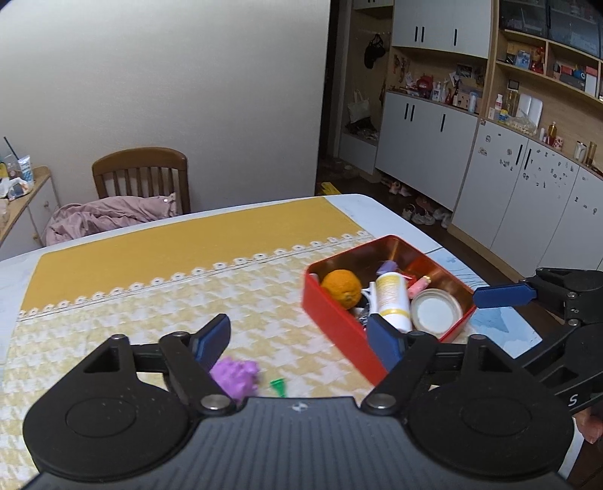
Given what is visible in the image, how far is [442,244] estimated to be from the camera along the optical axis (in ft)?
6.38

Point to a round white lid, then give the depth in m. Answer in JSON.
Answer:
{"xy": [435, 313], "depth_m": 0.340}

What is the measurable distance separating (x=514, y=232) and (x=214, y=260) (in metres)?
1.98

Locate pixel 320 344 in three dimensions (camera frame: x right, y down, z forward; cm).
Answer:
(2.7, 11.7, 34.0)

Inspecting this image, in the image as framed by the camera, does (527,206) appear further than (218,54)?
Yes

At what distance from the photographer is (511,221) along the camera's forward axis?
61.11 inches

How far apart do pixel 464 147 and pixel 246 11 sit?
1724mm

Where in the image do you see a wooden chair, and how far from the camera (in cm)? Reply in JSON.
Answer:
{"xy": [141, 177], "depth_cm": 100.4}

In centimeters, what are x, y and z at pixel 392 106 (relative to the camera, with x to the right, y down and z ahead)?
(85.3, -132.1, 222.5)

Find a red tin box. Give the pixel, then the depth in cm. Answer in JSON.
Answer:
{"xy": [332, 317], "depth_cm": 32.3}

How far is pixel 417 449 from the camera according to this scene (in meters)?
0.04

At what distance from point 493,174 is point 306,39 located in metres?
1.51

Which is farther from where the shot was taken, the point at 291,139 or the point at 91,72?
the point at 291,139

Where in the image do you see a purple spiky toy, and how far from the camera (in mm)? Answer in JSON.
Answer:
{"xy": [236, 377], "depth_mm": 248}

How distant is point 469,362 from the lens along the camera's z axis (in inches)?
2.81

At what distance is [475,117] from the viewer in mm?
1570

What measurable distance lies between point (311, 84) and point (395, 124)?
1416mm

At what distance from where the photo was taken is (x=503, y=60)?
1.27 metres

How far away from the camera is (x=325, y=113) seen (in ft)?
9.70

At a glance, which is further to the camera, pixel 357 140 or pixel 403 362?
pixel 357 140

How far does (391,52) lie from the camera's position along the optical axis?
2.02 m
